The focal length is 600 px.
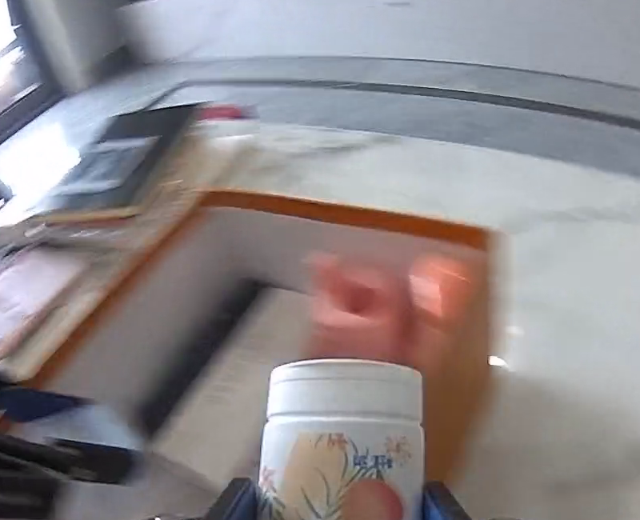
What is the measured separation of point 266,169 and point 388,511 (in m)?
0.575

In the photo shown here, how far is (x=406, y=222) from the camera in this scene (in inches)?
13.64

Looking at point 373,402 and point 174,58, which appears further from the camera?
point 174,58

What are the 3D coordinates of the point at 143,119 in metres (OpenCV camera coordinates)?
(-0.216, -0.178, 0.708)

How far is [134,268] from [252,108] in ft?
5.083

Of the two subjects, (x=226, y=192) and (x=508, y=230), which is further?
(x=508, y=230)

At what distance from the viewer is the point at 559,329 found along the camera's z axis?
0.401 metres

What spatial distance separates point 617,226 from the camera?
0.471 m

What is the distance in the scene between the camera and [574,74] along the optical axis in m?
1.580

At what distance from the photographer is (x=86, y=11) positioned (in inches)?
95.32

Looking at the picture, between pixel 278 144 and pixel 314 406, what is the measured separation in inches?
23.60

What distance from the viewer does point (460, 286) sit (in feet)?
1.016

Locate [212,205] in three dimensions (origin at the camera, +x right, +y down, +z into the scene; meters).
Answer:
(-0.076, -0.040, 0.423)

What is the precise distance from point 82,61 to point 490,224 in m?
2.500

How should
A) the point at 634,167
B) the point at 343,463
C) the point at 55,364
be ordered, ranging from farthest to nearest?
the point at 634,167
the point at 55,364
the point at 343,463

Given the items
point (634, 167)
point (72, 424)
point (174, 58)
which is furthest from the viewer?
point (174, 58)

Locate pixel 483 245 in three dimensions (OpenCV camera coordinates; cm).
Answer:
(9.0, -0.9, 32.3)

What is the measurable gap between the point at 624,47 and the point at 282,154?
4.091ft

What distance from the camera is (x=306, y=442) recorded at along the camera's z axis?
12.2 centimetres

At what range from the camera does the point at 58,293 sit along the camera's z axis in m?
0.552

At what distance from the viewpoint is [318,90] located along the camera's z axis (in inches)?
72.12

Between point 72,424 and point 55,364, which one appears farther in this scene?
point 55,364

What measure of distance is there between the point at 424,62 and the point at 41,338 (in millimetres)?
1603
